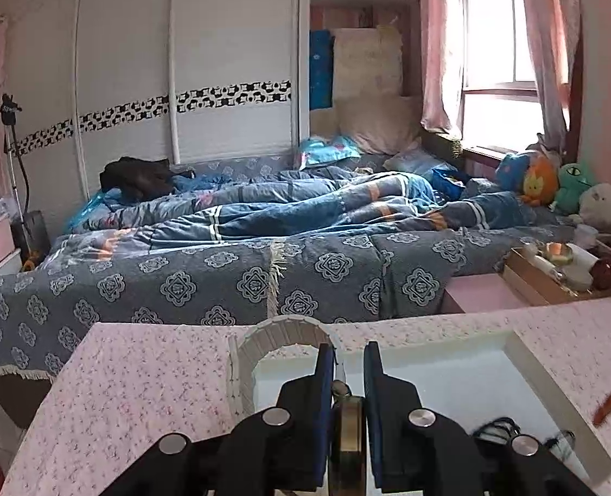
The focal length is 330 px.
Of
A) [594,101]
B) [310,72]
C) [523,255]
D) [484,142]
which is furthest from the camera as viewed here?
[310,72]

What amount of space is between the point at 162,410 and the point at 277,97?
2.449 m

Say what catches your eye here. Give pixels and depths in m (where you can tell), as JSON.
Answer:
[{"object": "pink floral tablecloth", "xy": [131, 414], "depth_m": 0.310}, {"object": "pale link band", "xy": [282, 335]}, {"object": "wristwatch", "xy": [348, 446], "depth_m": 0.077}, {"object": "white tray", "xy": [554, 387], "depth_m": 0.269}, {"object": "bed", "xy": [293, 251], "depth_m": 0.758}]

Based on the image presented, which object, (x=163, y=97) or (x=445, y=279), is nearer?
(x=445, y=279)

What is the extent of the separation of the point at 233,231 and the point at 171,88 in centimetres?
171.0

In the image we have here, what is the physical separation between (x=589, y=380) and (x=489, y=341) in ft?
0.528

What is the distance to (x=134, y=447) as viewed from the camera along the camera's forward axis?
0.269 meters

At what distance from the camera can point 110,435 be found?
0.279 m

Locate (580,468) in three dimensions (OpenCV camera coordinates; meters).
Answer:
(0.267, 0.218, 0.191)

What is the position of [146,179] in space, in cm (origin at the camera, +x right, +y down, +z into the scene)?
(-103.6, -45.4, 197.6)

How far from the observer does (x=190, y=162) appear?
2511 millimetres

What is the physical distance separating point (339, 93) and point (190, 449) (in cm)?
279.0

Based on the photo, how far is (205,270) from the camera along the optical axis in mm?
709

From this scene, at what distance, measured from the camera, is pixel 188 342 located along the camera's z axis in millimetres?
428

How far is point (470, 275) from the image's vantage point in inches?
28.68

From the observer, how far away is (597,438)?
18.8 centimetres

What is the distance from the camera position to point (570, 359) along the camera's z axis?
1.097ft

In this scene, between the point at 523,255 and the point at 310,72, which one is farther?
the point at 310,72
